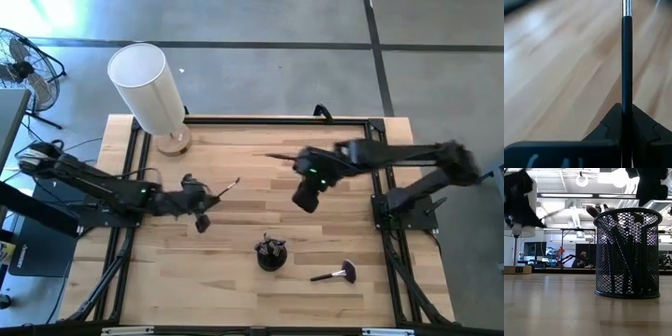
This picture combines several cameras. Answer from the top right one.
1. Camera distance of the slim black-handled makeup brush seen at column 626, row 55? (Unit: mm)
90
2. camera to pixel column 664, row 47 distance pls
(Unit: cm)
35.2
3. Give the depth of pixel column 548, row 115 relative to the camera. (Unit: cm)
24.2
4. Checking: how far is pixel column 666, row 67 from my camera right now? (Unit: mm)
311
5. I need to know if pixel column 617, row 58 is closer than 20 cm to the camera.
No.
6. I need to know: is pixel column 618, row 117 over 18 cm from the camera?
No.
